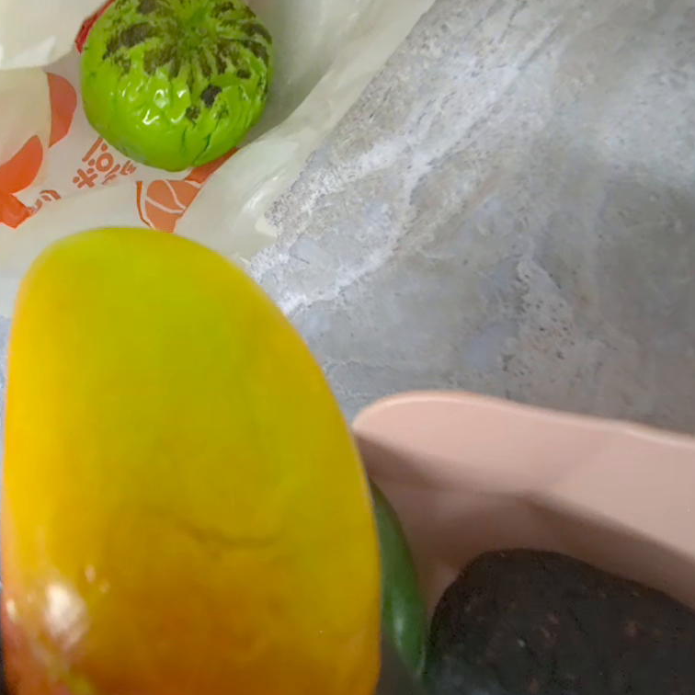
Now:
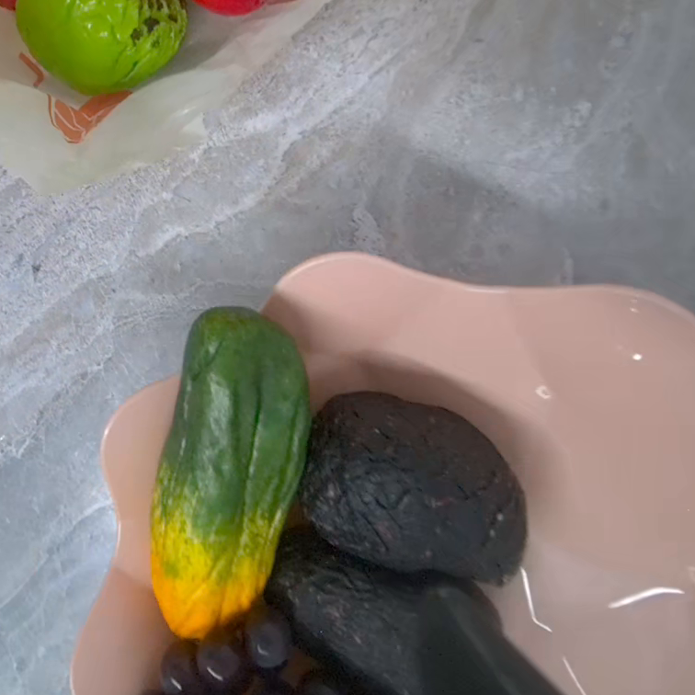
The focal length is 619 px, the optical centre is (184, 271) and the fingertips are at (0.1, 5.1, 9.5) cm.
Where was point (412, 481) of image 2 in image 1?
out of view
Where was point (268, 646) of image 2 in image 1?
out of view
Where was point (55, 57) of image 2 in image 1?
[127, 146]
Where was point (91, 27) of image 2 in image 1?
[143, 115]
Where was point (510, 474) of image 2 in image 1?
out of view
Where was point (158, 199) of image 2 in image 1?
[275, 262]
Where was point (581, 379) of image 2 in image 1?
out of view
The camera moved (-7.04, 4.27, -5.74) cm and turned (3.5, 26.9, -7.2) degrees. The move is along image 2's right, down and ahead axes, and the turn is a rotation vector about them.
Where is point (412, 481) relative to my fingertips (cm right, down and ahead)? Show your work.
In image 1: out of view, so can't triangulate
Depth ≈ 20.1 cm
Right of the camera ≈ 7.4 cm
Down from the camera ≈ 6.4 cm
From the fingertips = (right, down, depth) - fingertips = (7.4, 6.4, 20.1) - (0.1, 5.1, 9.5) = (7.3, 1.3, 10.6) cm
Between the fingers? no
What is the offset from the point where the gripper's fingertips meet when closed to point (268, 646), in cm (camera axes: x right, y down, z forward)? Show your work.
In image 1: out of view, so can't triangulate
Depth ≈ 22.4 cm
Right of the camera ≈ 3.1 cm
Down from the camera ≈ 12.7 cm
From the fingertips = (right, down, depth) - fingertips = (3.1, 12.7, 22.4) - (0.1, 5.1, 9.5) = (3.0, 7.6, 12.9) cm
Between the fingers? no
